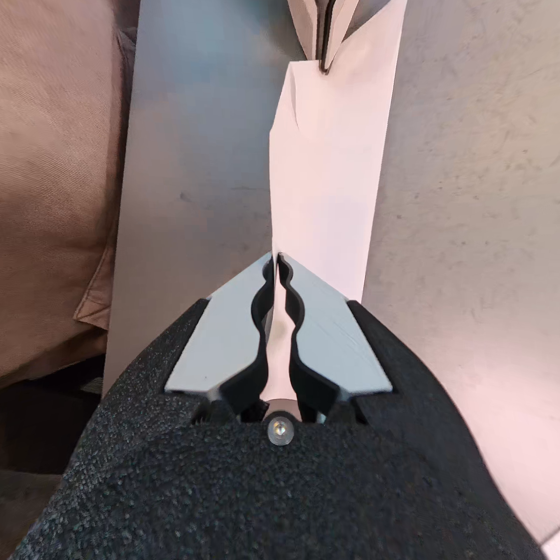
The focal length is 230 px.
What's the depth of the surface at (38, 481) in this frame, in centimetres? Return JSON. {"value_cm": 97.6}
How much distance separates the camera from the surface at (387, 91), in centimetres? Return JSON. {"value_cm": 16.2}
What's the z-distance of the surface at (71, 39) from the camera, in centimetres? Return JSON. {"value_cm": 14.7}
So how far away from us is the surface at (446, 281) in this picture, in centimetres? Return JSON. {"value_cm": 15.7}
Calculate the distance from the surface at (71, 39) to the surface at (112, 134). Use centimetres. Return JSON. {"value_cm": 5.1}
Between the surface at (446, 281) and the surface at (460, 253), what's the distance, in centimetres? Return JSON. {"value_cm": 2.1}
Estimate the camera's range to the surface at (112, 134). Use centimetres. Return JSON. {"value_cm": 17.5}
